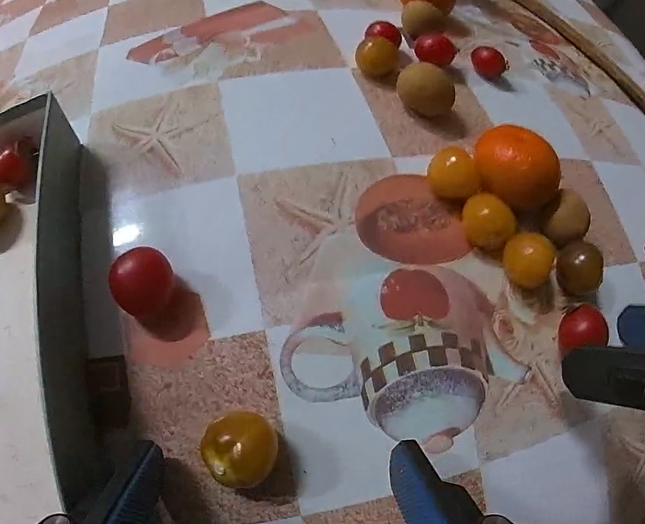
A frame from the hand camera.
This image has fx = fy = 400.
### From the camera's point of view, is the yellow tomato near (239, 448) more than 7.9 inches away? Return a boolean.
False

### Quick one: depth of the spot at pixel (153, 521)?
Approx. 4.0 inches.

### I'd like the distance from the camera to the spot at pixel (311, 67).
Approx. 7.4 inches.

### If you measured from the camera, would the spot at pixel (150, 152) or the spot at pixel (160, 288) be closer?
The spot at pixel (160, 288).

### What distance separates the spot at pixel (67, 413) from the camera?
Approx. 3.6 inches.

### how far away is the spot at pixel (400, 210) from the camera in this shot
Approx. 6.2 inches.

